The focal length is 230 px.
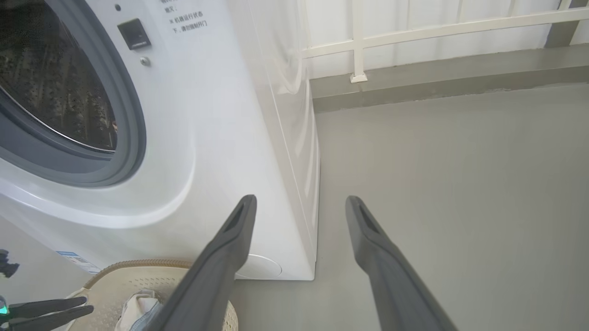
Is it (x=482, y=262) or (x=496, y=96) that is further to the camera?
(x=496, y=96)

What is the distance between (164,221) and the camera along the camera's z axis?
347 millimetres

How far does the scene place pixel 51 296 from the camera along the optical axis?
21.84 inches

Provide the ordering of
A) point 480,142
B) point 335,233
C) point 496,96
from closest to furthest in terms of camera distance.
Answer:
point 335,233
point 480,142
point 496,96

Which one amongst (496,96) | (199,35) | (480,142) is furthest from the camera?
(496,96)

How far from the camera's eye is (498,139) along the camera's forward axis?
66.4 cm

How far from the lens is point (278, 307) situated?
439mm

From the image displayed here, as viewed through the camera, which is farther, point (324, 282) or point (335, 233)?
point (335, 233)

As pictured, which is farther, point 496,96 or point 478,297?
point 496,96

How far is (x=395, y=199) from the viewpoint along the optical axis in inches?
22.80

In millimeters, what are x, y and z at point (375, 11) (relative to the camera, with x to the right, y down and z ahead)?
(315, -679, 873)

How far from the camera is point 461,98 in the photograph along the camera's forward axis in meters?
0.886

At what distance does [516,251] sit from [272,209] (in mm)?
478

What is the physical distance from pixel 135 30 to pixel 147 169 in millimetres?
174

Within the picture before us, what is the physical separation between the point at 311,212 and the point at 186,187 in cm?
25.1

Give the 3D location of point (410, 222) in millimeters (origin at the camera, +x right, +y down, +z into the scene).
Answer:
(264, 90, 517)

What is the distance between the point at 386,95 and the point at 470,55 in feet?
1.473

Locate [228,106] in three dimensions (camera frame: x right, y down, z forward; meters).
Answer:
(-0.062, -0.071, 0.209)

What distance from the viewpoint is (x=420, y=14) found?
0.857m

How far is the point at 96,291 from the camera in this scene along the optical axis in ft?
1.349

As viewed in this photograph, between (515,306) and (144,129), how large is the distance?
0.607 metres

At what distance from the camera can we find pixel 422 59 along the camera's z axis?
3.295ft

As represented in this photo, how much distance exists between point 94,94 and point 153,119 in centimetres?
49.6
